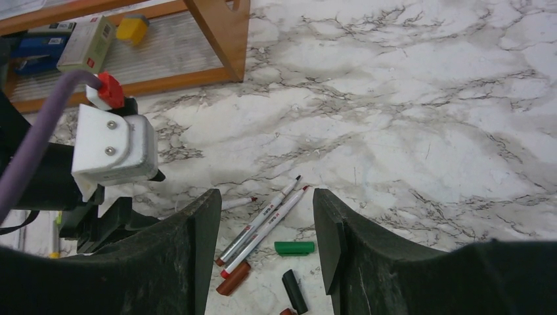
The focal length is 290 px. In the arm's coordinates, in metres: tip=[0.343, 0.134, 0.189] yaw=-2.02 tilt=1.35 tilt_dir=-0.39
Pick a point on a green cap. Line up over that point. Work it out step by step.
Green cap: at (289, 249)
Spot straight below the gripper: (313, 247)
Offset right in the image ~ -0.025 m
Offset up in the image ~ -0.002 m
Image right, in the arm's axes = (cos(yaw), sin(yaw)) = (cos(-2.02), sin(-2.02)) = (-0.434, -0.901)
Image up, in the arm's axes = (-sin(yaw), cos(yaw)) = (0.901, -0.434)
Move = offset right * image right + offset up * image up = -0.025 * (-0.434, -0.901) + (-0.002) * (0.901, -0.434) = (0.009, 0.023) m
Goal = tip + move = (0.343, 0.134) + (0.009, 0.023) = (0.352, 0.157) m
Distance to move = sqrt(0.009**2 + 0.023**2) = 0.025 m
Already lined up (within 0.02 m)? 0.025 >= 0.02, so no
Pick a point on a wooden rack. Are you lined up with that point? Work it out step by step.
Wooden rack: at (221, 19)
Spot straight below the gripper: (313, 247)
Offset right in the image ~ -0.086 m
Offset up in the image ~ 0.265 m
Image right, in the arm's axes = (cos(yaw), sin(yaw)) = (cos(-2.02), sin(-2.02)) = (-0.434, -0.901)
Image up, in the arm's axes = (-sin(yaw), cos(yaw)) = (0.901, -0.434)
Move = offset right * image right + offset up * image up = -0.086 * (-0.434, -0.901) + 0.265 * (0.901, -0.434) = (0.276, -0.038) m
Goal = tip + move = (0.343, 0.134) + (0.276, -0.038) = (0.619, 0.096) m
Distance to move = sqrt(0.276**2 + (-0.038)**2) = 0.279 m
Lined up (within 0.02 m)? 0.279 >= 0.02, so no
